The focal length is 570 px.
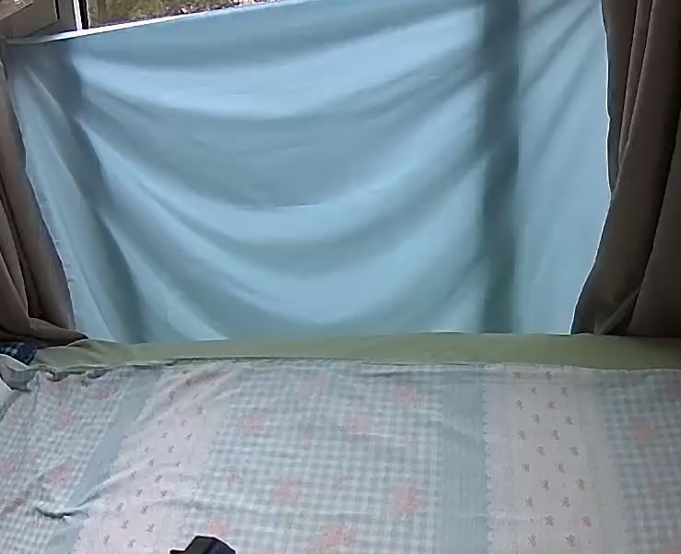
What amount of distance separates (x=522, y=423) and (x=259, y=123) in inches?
30.02

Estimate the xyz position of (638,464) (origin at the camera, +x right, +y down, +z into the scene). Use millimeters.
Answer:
(403, 250, 664)

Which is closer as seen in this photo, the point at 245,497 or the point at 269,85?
the point at 245,497

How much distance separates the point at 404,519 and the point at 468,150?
0.688 meters

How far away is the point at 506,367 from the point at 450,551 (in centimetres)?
35.4

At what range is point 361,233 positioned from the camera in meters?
1.179

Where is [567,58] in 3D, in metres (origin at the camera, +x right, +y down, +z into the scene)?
(0.385, -0.415, 0.923)

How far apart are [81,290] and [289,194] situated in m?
0.684

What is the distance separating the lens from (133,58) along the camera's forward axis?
1.102m

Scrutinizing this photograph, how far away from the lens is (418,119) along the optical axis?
1045mm

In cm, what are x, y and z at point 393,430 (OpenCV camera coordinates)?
(7.6, 22.7, 81.9)

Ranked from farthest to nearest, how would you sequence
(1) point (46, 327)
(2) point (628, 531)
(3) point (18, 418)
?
(1) point (46, 327) > (3) point (18, 418) > (2) point (628, 531)

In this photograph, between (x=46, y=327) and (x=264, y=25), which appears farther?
(x=46, y=327)

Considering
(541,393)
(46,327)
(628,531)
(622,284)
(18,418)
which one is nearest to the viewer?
(628,531)

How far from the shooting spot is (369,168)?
3.646 feet

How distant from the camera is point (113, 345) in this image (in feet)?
3.869

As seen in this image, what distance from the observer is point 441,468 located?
73.9 cm

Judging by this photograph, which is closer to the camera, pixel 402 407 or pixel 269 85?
pixel 402 407

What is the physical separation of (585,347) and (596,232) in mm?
291

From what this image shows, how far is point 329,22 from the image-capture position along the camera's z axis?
1.000 m

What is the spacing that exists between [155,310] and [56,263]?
0.301m

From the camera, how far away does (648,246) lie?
0.831 meters

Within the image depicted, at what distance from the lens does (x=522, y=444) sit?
0.745 meters
